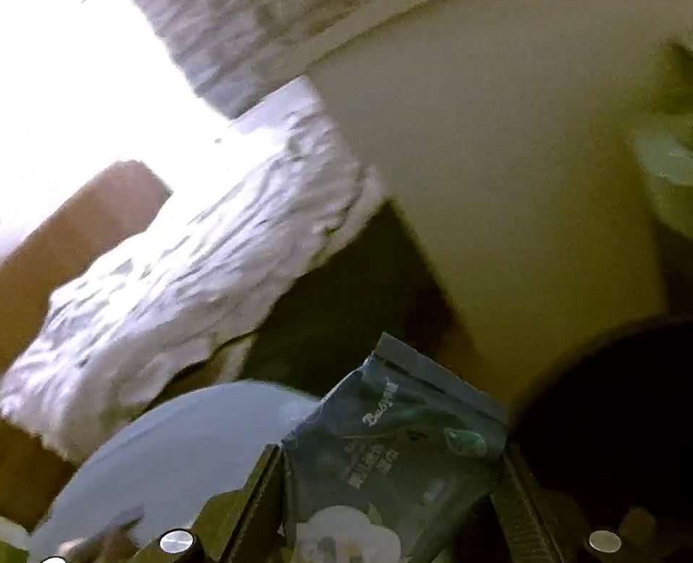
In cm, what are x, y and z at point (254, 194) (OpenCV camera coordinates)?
(-35.1, -33.8, 166.2)

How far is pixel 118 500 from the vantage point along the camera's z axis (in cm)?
34.3

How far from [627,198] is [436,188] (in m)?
0.24

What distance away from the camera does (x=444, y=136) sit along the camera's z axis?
504 mm

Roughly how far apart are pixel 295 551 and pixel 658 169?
0.32m

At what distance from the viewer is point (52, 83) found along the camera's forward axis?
7.605 feet

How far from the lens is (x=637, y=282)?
494mm

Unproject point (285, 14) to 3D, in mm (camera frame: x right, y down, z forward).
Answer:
(-283, -1178, 1680)

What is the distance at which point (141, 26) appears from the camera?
2.00 meters

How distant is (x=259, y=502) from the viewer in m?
0.09

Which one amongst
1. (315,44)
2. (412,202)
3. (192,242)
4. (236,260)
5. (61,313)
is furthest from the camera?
(61,313)

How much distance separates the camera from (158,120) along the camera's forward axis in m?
2.47

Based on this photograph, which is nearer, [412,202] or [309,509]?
[309,509]

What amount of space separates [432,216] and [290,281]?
0.35 meters

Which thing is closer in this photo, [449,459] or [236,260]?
[449,459]

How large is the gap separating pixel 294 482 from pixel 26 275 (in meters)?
2.68

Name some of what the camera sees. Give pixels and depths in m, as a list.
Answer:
- dark blue wipes packet [382,502]: 0.098 m

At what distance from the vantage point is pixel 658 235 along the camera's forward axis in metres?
0.28
